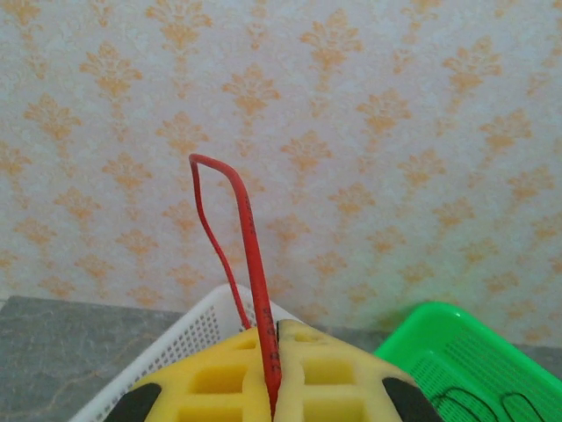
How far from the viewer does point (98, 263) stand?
0.53 m

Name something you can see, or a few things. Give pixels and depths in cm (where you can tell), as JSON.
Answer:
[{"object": "white basket", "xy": [189, 344], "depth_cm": 50.1}, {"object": "red cable", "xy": [255, 265]}]

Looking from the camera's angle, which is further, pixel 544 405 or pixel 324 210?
pixel 544 405

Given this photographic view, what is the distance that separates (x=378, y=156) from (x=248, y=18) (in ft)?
0.67

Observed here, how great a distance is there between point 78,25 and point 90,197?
0.21 m

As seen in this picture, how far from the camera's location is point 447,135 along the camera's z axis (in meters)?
0.39

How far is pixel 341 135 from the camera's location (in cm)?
39.0

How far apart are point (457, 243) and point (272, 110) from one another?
1.090ft

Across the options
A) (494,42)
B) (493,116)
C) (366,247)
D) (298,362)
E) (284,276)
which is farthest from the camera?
(284,276)

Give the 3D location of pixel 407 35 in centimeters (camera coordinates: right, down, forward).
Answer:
(12.2, -16.5, 32.1)

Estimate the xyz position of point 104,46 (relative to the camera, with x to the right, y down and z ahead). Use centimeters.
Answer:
(-16.6, -16.0, 33.0)

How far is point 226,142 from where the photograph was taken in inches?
15.61

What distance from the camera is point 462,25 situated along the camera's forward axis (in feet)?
1.03

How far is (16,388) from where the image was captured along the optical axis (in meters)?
0.48

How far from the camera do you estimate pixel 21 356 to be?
20.15 inches

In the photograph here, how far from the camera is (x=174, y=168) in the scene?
420 mm

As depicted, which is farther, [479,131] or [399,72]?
[479,131]

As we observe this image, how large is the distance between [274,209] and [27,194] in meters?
0.32
